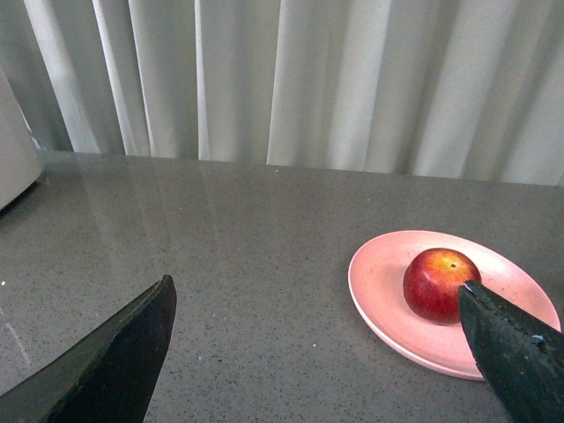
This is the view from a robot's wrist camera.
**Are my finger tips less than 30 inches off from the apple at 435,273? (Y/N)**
Y

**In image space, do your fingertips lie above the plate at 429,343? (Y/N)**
Y

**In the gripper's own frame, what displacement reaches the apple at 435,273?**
5.9 inches right, 6.4 inches down and 8.1 inches forward

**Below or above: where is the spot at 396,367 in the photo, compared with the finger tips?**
below

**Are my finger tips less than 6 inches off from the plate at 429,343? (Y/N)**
N

